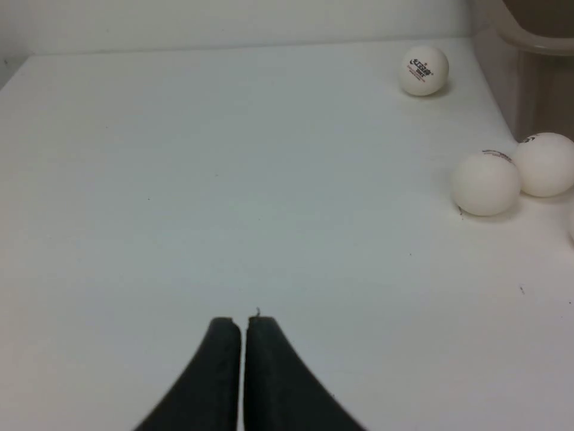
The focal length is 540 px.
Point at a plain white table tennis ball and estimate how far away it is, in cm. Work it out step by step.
Location: (546, 156)
Edge pixels: (538, 133), (558, 194)
Size in the image = √((558 - 538)² + (194 - 133)²) = 64 px
Physical size ≈ 3.9 cm
Depth = focal length × physical size / size in the image = 540 × 3.9 / 64 = 32.9 cm
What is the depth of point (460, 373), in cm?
26.1
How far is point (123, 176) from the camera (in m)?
0.408
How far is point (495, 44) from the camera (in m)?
0.410
